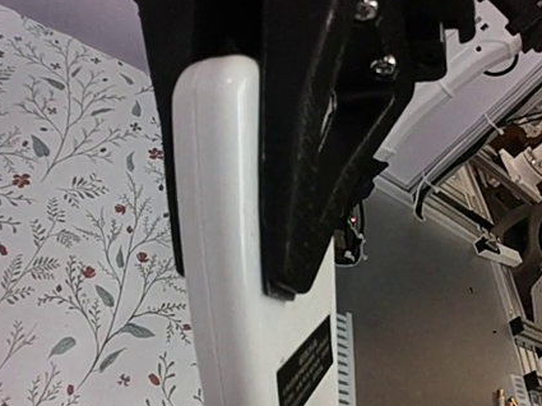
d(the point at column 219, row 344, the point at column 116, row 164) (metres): 0.407
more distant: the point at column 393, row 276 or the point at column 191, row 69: point at column 393, row 276
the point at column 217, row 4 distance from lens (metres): 0.103
